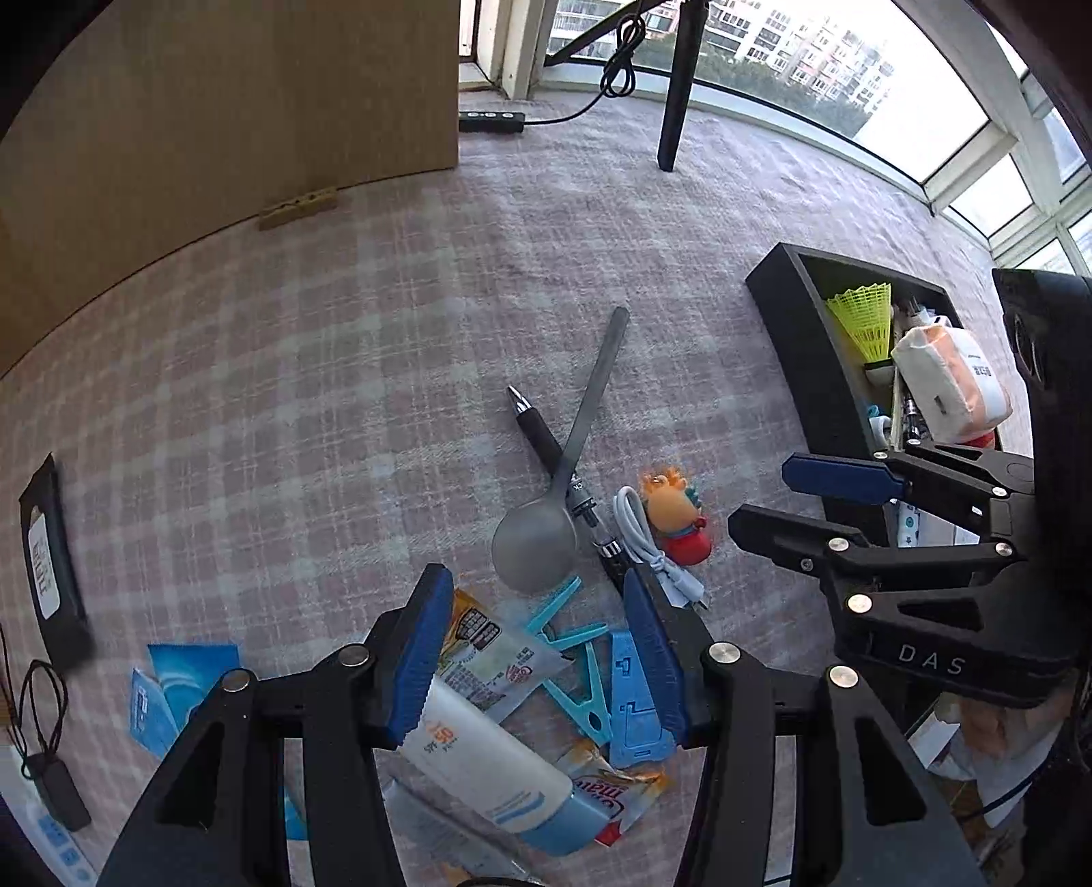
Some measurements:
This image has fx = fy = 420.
Find a black container. Give the pixel, then the depth in millimeters. Answer: x=806, y=368, 227 mm
is there a power strip here Answer: yep
Give a pixel on a grey spoon, and its distance along the optical axis in millimeters. Answer: x=535, y=547, 201 mm
Locate a black pen with one point. Answer: x=546, y=444
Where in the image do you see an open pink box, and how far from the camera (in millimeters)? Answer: no open pink box in view
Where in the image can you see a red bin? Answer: red bin not visible
